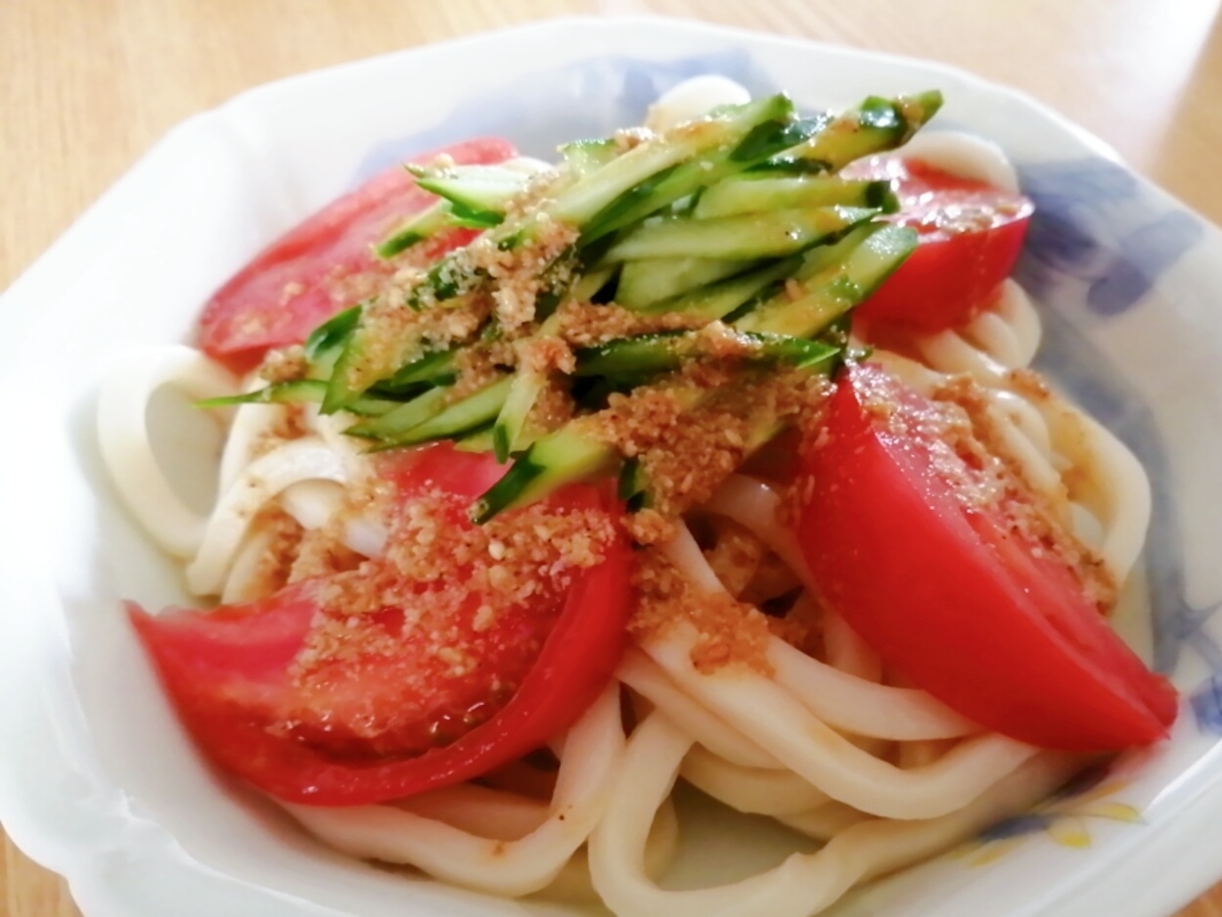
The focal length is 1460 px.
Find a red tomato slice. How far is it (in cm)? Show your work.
Position in the image: (403, 682)
Opposite edges: (179, 711), (623, 618)
Apparent size = sqrt((623 - 179)^2 + (711 - 618)^2) = 454 px
Physical size: about 6.5 cm
Depth = focal length * physical size / apparent size = 1460 * 6.5 / 454 = 20.9 cm
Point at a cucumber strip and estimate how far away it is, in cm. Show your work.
Position in the image: (737, 234)
Opposite edges: (608, 252), (875, 211)
Apparent size = sqrt((875 - 608)^2 + (252 - 211)^2) = 270 px
Physical size: about 4.1 cm
Depth = focal length * physical size / apparent size = 1460 * 4.1 / 270 = 22.2 cm
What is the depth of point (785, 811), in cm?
22.5
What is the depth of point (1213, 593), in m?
0.232
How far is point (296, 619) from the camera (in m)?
0.215
